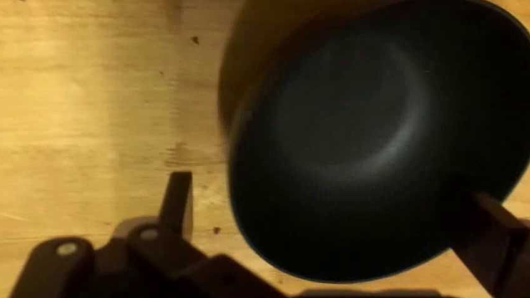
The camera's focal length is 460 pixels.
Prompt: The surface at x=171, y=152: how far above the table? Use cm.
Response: 0.0 cm.

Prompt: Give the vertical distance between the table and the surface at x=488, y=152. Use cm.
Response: 4.6 cm.

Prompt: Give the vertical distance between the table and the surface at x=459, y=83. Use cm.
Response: 2.2 cm.

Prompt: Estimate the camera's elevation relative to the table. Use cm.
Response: 25.5 cm.

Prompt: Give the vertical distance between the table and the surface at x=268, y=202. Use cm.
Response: 3.6 cm.

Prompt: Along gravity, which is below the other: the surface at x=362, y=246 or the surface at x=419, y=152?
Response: The surface at x=419, y=152.

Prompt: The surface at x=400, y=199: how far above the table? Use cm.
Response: 2.9 cm.

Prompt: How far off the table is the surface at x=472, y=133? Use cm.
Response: 3.4 cm.

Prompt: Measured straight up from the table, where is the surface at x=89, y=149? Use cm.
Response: 0.0 cm.

